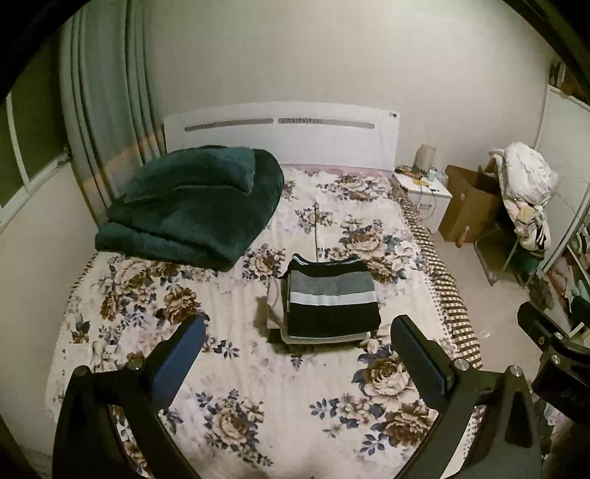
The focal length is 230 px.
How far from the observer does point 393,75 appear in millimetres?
1075

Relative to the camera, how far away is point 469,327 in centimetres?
59.8

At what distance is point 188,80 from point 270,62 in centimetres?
58.6

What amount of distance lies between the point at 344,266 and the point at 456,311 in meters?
0.479

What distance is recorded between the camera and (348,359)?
55.5 cm

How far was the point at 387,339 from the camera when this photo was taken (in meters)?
0.593

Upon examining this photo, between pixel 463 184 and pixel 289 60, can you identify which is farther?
pixel 463 184

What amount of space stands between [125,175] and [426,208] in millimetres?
2073

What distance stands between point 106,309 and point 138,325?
18.8 cm

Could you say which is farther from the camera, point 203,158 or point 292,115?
point 292,115

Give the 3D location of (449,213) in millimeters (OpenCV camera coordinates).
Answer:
(1248, -292, 1518)

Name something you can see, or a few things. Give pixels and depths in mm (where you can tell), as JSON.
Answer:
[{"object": "pale folded garment", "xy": [274, 313], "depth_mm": 541}, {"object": "bed", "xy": [236, 372], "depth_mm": 525}, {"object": "curtain", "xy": [107, 121]}]

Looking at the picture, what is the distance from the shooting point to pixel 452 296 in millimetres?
692

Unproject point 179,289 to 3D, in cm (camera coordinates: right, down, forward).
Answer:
(-41.0, 14.1, 70.4)

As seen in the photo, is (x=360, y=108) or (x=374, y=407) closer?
(x=374, y=407)

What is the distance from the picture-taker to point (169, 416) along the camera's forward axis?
1.311 ft

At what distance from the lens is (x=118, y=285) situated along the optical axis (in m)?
0.674

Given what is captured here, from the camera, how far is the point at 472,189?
121.7 cm
